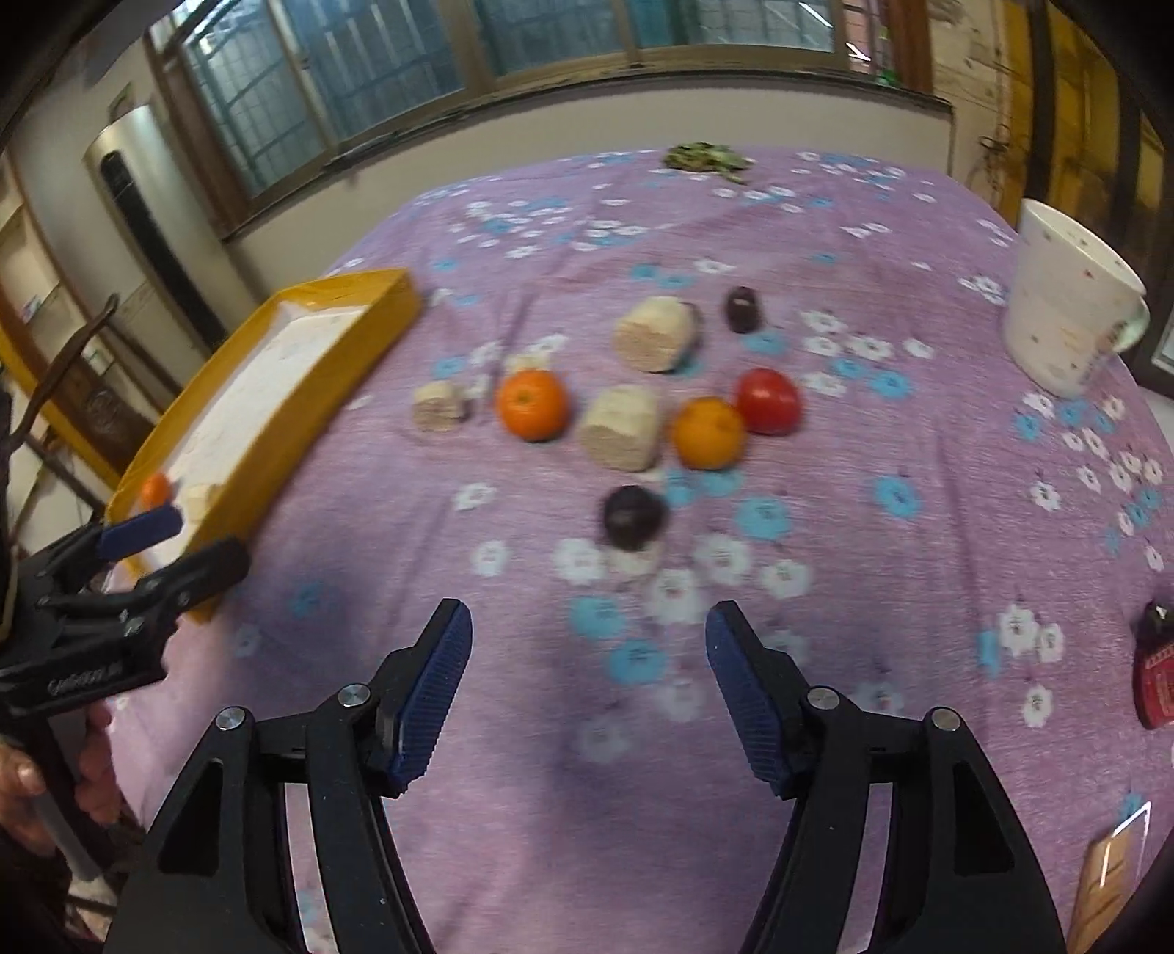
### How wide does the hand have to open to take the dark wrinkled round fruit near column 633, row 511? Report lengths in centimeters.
2.5 cm.

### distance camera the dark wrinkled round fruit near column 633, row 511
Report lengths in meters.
0.168 m.

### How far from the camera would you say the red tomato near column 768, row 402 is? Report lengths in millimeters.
181 mm.

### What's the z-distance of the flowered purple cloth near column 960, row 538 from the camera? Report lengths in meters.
0.142 m.

